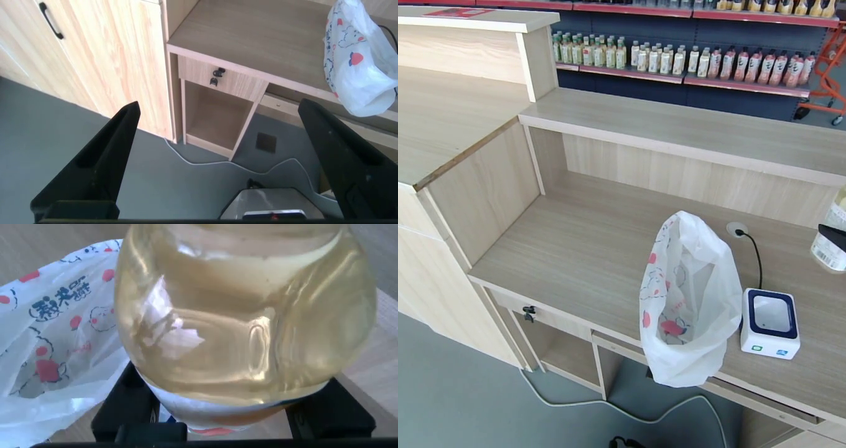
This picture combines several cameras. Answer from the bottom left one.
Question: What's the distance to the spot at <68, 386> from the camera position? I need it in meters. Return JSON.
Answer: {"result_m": 0.340}

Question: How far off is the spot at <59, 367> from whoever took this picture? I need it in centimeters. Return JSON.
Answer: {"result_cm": 35.3}

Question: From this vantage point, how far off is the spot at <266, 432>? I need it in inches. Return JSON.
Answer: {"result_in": 15.1}

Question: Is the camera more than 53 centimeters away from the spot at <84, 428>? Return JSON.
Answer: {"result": false}

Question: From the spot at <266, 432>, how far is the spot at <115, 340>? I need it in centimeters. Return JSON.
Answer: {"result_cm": 33.7}

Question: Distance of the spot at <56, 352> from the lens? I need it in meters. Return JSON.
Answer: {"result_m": 0.355}

